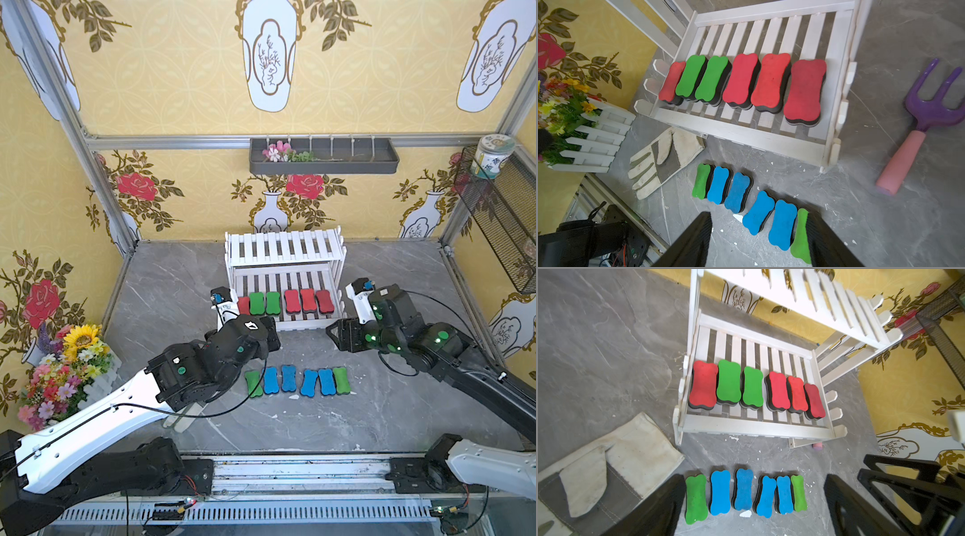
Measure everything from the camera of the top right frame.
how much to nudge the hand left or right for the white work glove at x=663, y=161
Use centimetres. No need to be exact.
Left by 26cm.
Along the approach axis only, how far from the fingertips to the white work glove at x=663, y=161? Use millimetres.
272mm.
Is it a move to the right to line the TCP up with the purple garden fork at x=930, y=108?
Yes.
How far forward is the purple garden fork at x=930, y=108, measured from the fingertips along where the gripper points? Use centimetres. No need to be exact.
17cm.
